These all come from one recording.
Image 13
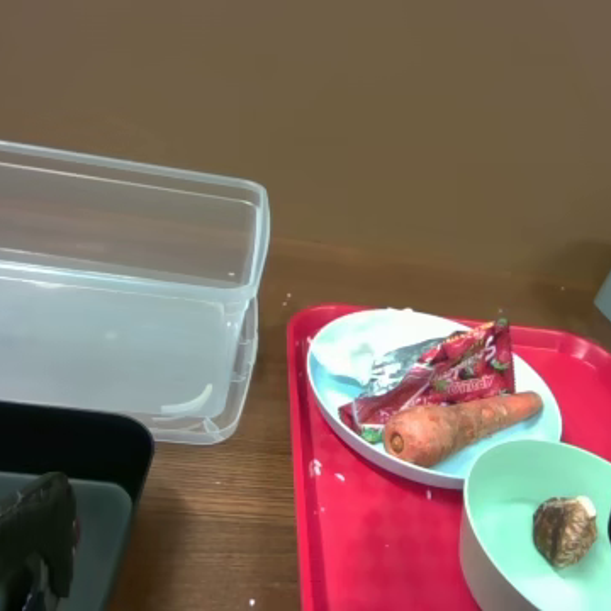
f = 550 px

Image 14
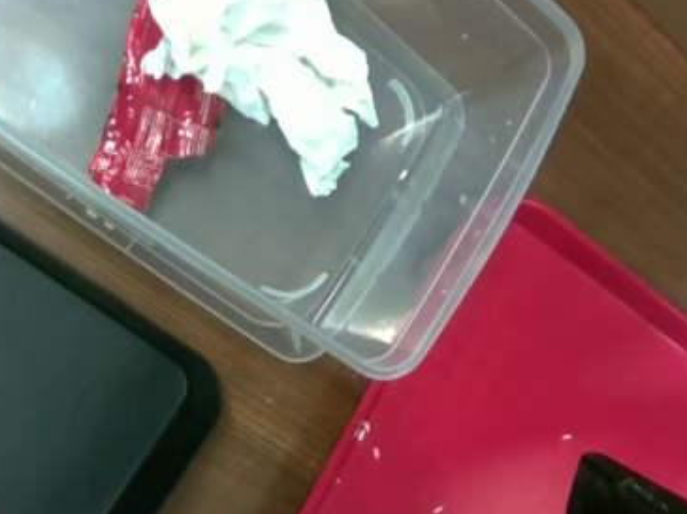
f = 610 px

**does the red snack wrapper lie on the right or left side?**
Left.

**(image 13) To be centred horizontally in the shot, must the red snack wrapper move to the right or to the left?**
Left.

